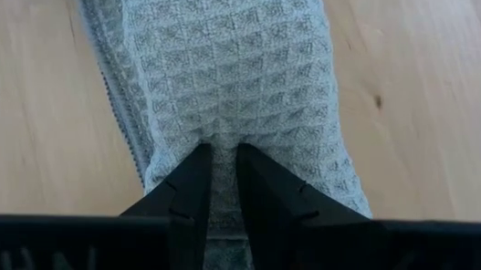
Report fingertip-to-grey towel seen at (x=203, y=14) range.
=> 52 millimeters
